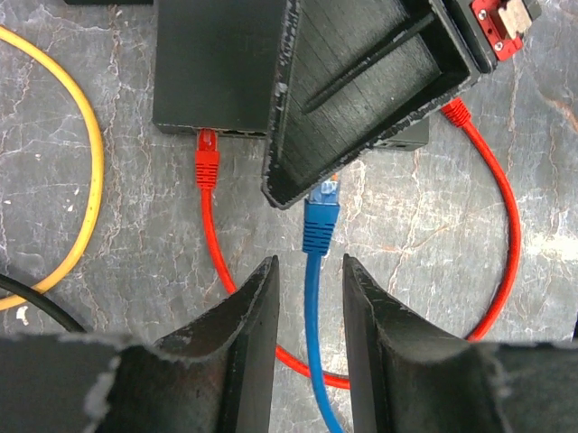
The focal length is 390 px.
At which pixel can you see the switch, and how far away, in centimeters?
[208, 64], 22.0 centimeters

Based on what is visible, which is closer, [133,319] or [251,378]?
[251,378]

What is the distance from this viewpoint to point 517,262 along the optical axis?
0.255 meters

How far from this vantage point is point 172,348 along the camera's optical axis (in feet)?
0.230

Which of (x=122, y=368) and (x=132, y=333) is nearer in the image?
(x=122, y=368)

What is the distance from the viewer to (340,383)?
24.4cm

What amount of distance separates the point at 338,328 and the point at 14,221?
0.656 ft

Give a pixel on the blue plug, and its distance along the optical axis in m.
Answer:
[322, 216], 0.153 m

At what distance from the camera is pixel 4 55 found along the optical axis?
235mm

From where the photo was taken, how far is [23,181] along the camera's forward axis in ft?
0.767

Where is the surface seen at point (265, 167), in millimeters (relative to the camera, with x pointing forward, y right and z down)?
(140, -8, -17)

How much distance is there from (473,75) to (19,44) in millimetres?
244

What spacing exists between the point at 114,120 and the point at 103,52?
41 millimetres

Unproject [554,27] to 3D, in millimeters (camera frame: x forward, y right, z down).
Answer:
(266, 191, -136)

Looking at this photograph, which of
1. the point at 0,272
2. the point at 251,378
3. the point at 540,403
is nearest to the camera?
the point at 540,403

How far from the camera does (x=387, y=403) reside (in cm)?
5.7

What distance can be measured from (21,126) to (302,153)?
0.615ft

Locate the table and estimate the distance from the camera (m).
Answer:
(17, 234), 0.233 m

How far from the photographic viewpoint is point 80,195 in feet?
0.775

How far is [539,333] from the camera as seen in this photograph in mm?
260
